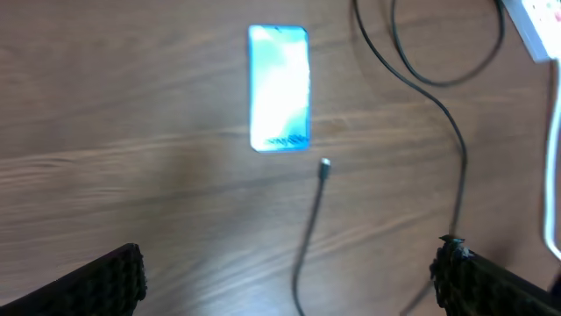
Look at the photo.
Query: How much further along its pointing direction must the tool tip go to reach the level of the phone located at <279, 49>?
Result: 31.5 centimeters.
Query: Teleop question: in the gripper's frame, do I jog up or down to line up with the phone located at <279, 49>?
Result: Up.
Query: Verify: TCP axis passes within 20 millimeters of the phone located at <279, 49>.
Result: No.
